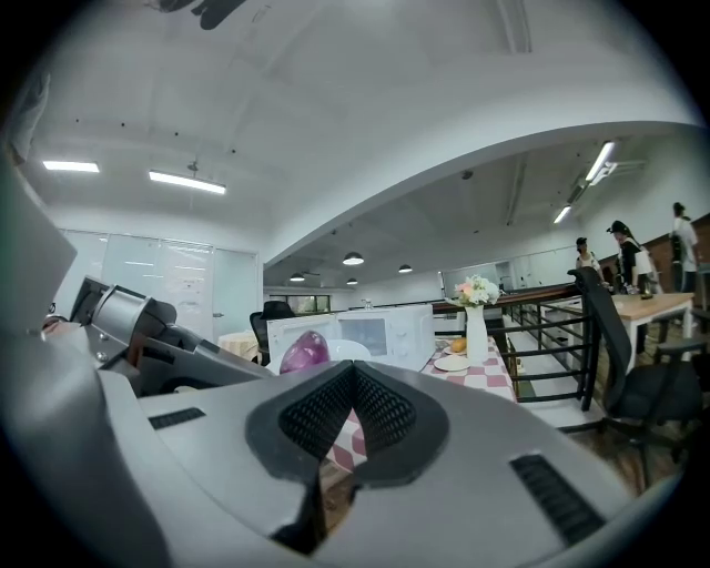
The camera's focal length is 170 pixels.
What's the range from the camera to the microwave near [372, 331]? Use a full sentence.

The camera is separated from the microwave near [372, 331] by 0.94 metres.

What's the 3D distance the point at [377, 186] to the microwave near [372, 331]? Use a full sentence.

Going straight from the point at [377, 186] to the microwave near [372, 331] covers 1.46 metres.

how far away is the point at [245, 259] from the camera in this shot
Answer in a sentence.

The distance between the camera and the point at [245, 259] comes out to 3.18 metres.

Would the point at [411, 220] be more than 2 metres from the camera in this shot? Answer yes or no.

yes

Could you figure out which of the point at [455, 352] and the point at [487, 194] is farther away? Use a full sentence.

Measured from the camera, the farther of the point at [455, 352] and the point at [487, 194] is the point at [487, 194].

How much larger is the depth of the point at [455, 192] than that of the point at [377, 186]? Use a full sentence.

The camera's distance to the point at [455, 192] is greater than its distance to the point at [377, 186] by 1.14 metres.

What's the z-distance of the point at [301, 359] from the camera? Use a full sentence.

Looking through the camera, the point at [301, 359] is about 0.14 metres away.

